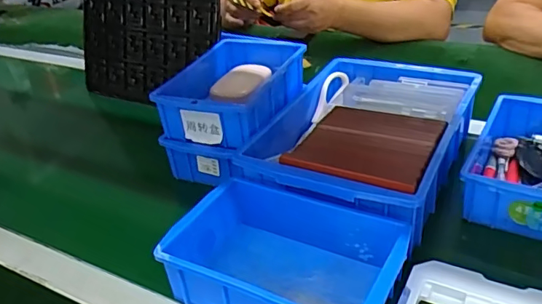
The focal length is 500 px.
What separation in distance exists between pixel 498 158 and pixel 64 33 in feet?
4.95

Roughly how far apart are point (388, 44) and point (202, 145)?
555 millimetres

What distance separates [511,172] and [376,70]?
0.23 meters

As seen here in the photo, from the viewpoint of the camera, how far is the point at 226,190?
1.760ft

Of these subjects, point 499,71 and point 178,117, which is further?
point 499,71

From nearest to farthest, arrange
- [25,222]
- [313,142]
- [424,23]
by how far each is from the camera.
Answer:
[313,142] < [25,222] < [424,23]

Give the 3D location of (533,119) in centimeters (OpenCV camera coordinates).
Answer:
(33.6, -4.2, 64.8)

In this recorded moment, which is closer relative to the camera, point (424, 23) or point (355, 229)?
point (355, 229)

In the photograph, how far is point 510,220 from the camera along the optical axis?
0.52 meters

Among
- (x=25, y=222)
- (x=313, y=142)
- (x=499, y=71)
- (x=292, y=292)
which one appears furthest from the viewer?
(x=499, y=71)

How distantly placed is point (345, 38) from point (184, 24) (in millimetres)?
382

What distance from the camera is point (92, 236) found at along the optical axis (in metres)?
0.81

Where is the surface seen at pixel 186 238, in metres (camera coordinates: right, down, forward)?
(-0.083, 0.085, 0.489)

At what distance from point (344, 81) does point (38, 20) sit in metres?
1.25

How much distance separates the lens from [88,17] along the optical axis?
96.0 centimetres

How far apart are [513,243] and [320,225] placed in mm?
205

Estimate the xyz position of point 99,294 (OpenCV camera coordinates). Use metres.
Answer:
(-0.167, 0.139, 0.487)

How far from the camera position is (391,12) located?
3.299 ft

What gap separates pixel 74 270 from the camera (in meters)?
0.52

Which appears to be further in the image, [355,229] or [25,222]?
[25,222]

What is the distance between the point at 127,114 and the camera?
946 mm

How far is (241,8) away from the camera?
1.01 meters

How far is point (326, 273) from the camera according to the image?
49.8cm
